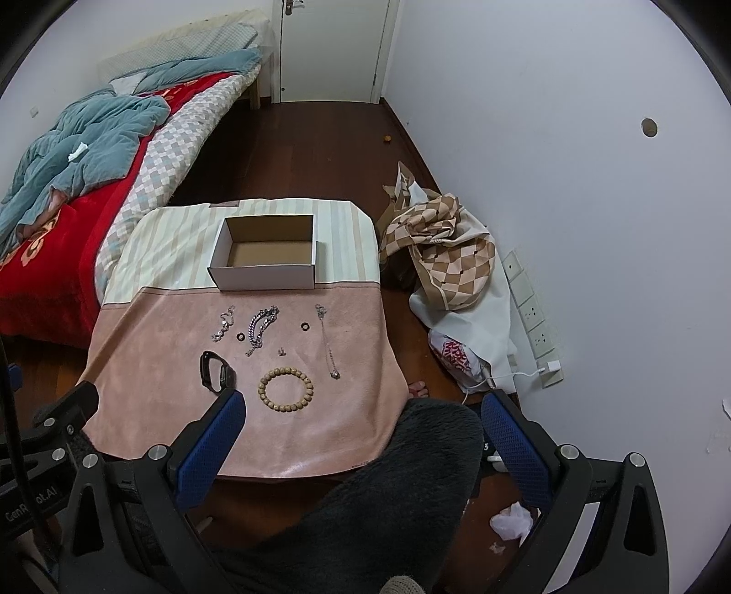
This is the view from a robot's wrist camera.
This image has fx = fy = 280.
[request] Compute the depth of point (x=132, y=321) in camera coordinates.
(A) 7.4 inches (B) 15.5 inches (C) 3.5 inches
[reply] (B) 15.5 inches
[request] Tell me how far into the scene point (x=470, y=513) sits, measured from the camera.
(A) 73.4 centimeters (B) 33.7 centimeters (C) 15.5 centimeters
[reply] (A) 73.4 centimeters
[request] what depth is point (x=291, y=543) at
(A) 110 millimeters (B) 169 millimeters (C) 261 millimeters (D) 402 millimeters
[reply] (C) 261 millimeters
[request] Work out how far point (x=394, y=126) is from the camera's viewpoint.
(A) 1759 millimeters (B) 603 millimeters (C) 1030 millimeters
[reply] (A) 1759 millimeters
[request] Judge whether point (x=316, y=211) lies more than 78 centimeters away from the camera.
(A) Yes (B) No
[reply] (B) No
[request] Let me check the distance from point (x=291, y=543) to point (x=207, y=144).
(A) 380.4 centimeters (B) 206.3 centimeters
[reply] (B) 206.3 centimeters
